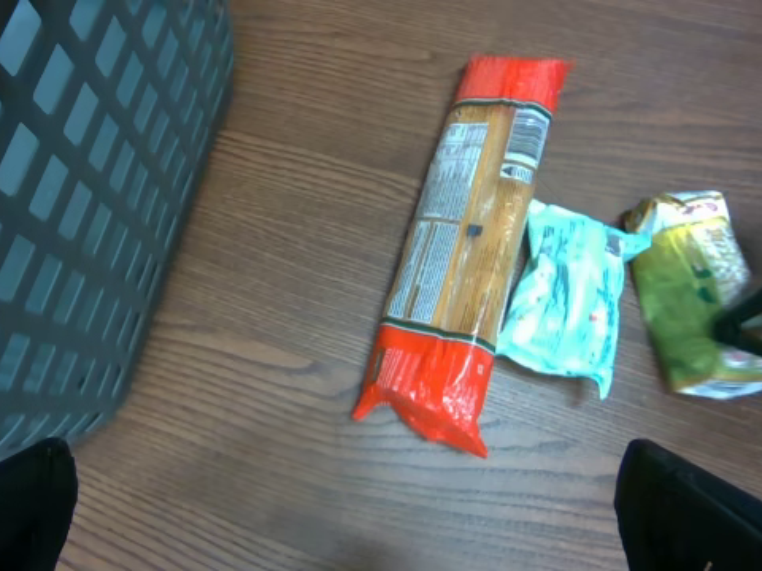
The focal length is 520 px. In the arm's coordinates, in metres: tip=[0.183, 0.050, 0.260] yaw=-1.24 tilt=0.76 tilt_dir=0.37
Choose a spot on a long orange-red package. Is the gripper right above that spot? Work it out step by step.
Long orange-red package: at (432, 357)
Going straight down, the gripper lands at: (350, 454)
Offset right in the image ≈ 0.052 m
Offset up in the image ≈ 0.060 m
Image right, in the arm's axes = (cos(yaw), sin(yaw)) = (cos(-1.24), sin(-1.24)) = (0.325, -0.946)
Image up, in the arm's axes = (-sin(yaw), cos(yaw)) = (0.946, 0.325)
Move = offset right · image right + offset up · image up = 0.052 · (0.325, -0.946) + 0.060 · (0.946, 0.325) = (0.074, -0.030) m
Goal = tip + move = (0.183, 0.050) + (0.074, -0.030) = (0.257, 0.020) m
Distance to move = √(0.074² + (-0.030)²) = 0.080 m
Lined up (within 0.02 m)? 0.080 ≥ 0.02, so no
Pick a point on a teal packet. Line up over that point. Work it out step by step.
Teal packet: at (562, 330)
Going straight down, the gripper lands at: (350, 454)
Offset right in the image ≈ 0.139 m
Offset up in the image ≈ 0.079 m
Image right, in the arm's axes = (cos(yaw), sin(yaw)) = (cos(-1.24), sin(-1.24)) = (0.325, -0.946)
Image up, in the arm's axes = (-sin(yaw), cos(yaw)) = (0.946, 0.325)
Move = offset right · image right + offset up · image up = 0.139 · (0.325, -0.946) + 0.079 · (0.946, 0.325) = (0.120, -0.106) m
Goal = tip + move = (0.183, 0.050) + (0.120, -0.106) = (0.303, -0.056) m
Distance to move = √(0.120² + (-0.106)²) = 0.160 m
Lined up before the move (within 0.02 m)? 0.160 ≥ 0.02, so no
